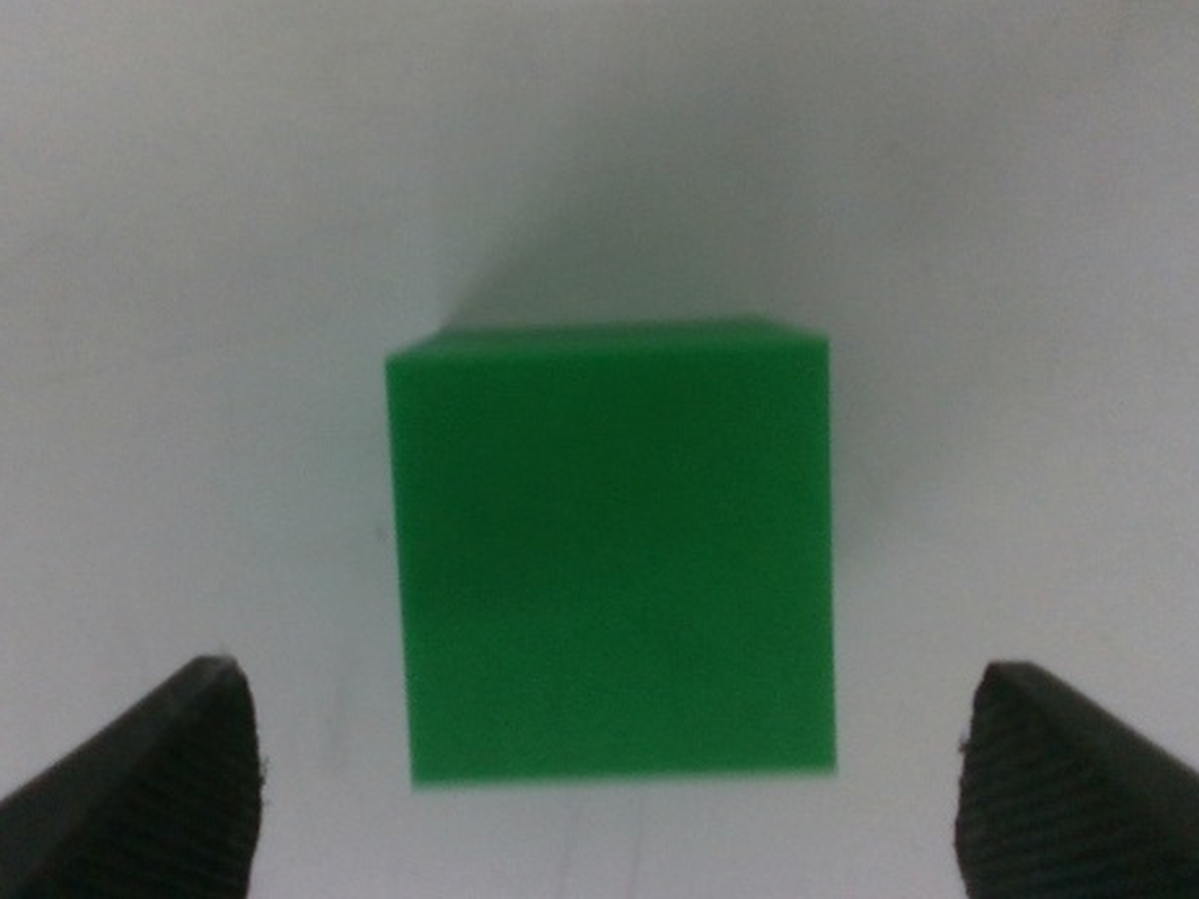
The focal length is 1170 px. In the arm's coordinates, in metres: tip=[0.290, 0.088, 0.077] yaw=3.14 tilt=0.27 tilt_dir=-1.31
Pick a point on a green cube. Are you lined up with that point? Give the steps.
Green cube: pixel (609, 560)
Going straight down, the gripper lands at: (615, 680)
Gap right in the image ≈ 0.000 m
Gap up in the image ≈ 0.014 m
Image right, in the arm's axes = (cos(yaw), sin(yaw)) = (cos(3.14), sin(3.14)) = (-1.000, 0.002)
Image up, in the arm's axes = (-sin(yaw), cos(yaw)) = (-0.002, -1.000)
Move = gap right * image right + gap up * image up = 0.000 * (-1.000, 0.002) + 0.014 * (-0.002, -1.000) = (0.000, -0.014) m
Target = tip + move = (0.290, 0.088) + (0.000, -0.014) = (0.290, 0.074) m
Length of the move = sqrt(0.000^2 + (-0.014)^2) = 0.014 m
Lined up (within 0.02 m)? 0.014 < 0.02, so yes
